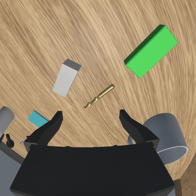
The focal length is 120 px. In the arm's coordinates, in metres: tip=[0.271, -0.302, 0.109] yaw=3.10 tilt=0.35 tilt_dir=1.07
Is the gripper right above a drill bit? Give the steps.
Drill bit: pixel (100, 95)
Going straight down, the gripper lands at: (95, 90)
Gap right in the image ≈ 0.008 m
Gap up in the image ≈ -0.004 m
Image right, in the arm's axes = (cos(yaw), sin(yaw)) = (cos(3.10), sin(3.10)) = (-0.999, 0.042)
Image up, in the arm's axes = (-sin(yaw), cos(yaw)) = (-0.042, -0.999)
Move = gap right × image right + gap up × image up = 0.008 × (-0.999, 0.042) + (-0.004) × (-0.042, -0.999) = (-0.008, 0.004) m
Target = tip + move = (0.271, -0.302) + (-0.008, 0.004) = (0.263, -0.298) m
Distance to move = √((-0.008)² + 0.004²) = 0.009 m
Lined up (within 0.02 m)? 0.009 < 0.02, so yes
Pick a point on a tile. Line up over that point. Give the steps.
Tile: pixel (37, 119)
Going straight down, the gripper lands at: (95, 90)
Gap right in the image ≈ -0.144 m
Gap up in the image ≈ -0.095 m
Image right, in the arm's axes = (cos(yaw), sin(yaw)) = (cos(3.10), sin(3.10)) = (-0.999, 0.042)
Image up, in the arm's axes = (-sin(yaw), cos(yaw)) = (-0.042, -0.999)
Move = gap right × image right + gap up × image up = -0.144 × (-0.999, 0.042) + (-0.095) × (-0.042, -0.999) = (0.148, 0.089) m
Target = tip + move = (0.271, -0.302) + (0.148, 0.089) = (0.419, -0.213) m
Distance to move = √(0.148² + 0.089²) = 0.173 m
Lined up before moving (within 0.02 m)? 0.173 ≥ 0.02, so no
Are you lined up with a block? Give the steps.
Block: pixel (66, 77)
Going straight down, the gripper lands at: (95, 90)
Gap right in the image ≈ -0.040 m
Gap up in the image ≈ 0.034 m
Image right, in the arm's axes = (cos(yaw), sin(yaw)) = (cos(3.10), sin(3.10)) = (-0.999, 0.042)
Image up, in the arm's axes = (-sin(yaw), cos(yaw)) = (-0.042, -0.999)
Move = gap right × image right + gap up × image up = -0.040 × (-0.999, 0.042) + 0.034 × (-0.042, -0.999) = (0.039, -0.036) m
Target = tip + move = (0.271, -0.302) + (0.039, -0.036) = (0.310, -0.338) m
Distance to move = √(0.039² + (-0.036)²) = 0.053 m
Lined up (within 0.02 m)? 0.053 ≥ 0.02, so no
